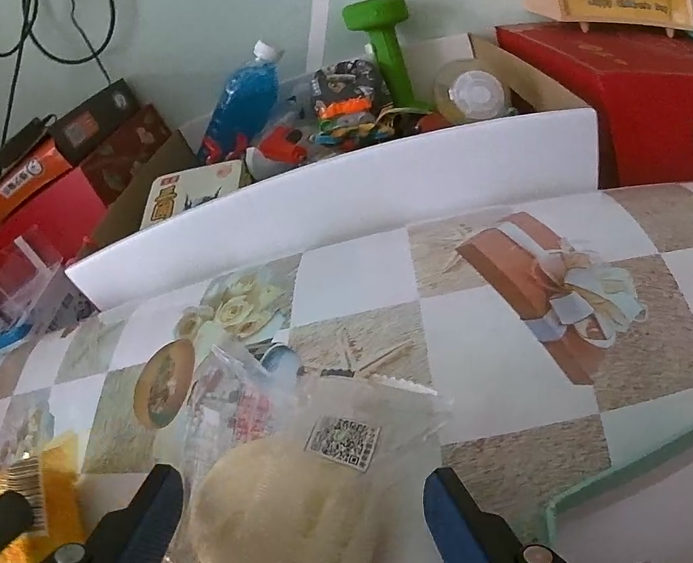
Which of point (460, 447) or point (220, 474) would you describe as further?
point (460, 447)

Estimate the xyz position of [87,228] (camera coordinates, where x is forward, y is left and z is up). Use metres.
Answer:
(0.398, 0.280, 0.070)

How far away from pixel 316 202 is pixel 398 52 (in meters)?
0.289

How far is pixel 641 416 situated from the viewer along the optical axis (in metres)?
0.117

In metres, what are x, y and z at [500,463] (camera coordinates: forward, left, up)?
(0.125, -0.053, -0.058)

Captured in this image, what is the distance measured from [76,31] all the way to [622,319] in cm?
64.7

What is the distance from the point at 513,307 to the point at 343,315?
0.249 feet

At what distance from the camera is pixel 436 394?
149 mm

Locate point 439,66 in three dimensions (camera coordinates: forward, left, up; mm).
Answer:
(467, -120, 271)

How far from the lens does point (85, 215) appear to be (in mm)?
389

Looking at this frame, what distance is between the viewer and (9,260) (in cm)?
40.2

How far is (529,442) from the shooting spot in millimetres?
126

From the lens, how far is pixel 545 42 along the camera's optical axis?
1.055 ft

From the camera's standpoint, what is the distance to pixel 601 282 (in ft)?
0.528

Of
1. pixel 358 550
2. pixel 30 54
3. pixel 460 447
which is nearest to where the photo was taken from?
pixel 358 550

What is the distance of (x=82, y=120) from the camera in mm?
392

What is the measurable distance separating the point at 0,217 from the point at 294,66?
1.396ft

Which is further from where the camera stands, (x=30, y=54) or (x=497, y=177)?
(x=30, y=54)

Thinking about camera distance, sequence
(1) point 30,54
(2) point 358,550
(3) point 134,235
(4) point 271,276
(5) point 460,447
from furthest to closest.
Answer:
1. (1) point 30,54
2. (3) point 134,235
3. (4) point 271,276
4. (5) point 460,447
5. (2) point 358,550

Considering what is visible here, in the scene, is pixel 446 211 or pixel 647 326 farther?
pixel 446 211

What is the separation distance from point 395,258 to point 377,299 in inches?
1.11

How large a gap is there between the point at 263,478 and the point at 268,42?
51.3cm

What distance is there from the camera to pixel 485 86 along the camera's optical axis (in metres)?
0.280
